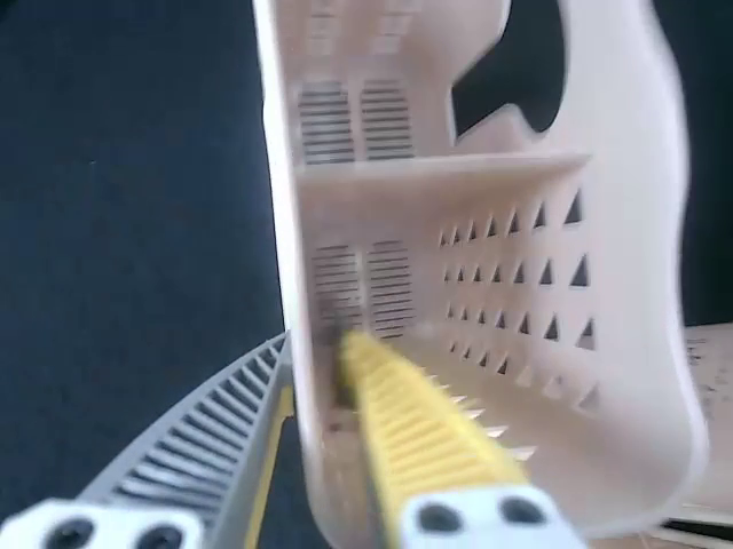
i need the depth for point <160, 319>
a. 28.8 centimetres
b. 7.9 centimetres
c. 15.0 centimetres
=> a
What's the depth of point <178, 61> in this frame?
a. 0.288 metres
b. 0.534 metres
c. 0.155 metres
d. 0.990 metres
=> a
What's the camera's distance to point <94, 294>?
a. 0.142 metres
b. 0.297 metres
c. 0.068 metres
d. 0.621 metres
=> b
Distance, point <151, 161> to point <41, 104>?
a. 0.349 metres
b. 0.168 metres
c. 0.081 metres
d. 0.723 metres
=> c
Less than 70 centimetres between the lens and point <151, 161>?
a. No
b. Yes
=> b
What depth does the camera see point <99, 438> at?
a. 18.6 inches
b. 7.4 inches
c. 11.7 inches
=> c
